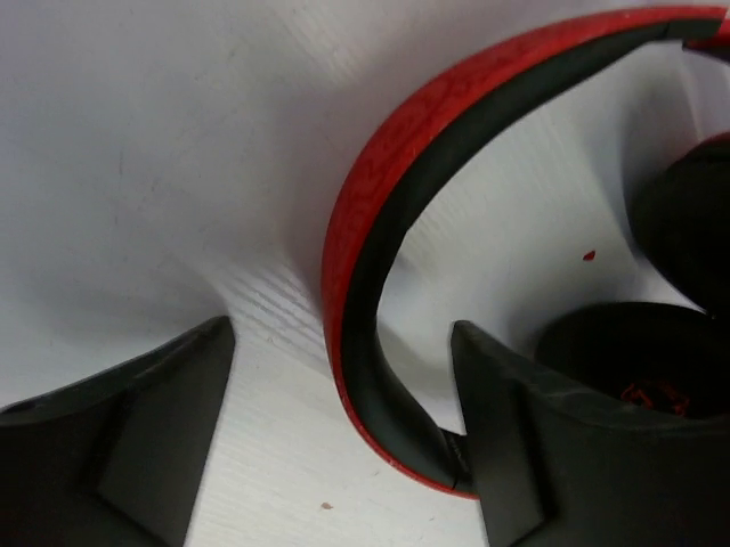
depth reading for the headphones (centimeters) = 10
left or right from the fingertips to the headphones = right
gripper lateral delta to the ear cup at (680, 213) (centimeters; positive means right) = 12
the ear cup at (680, 213) forward offset from fingertips along the tool axis (centimeters) = 4
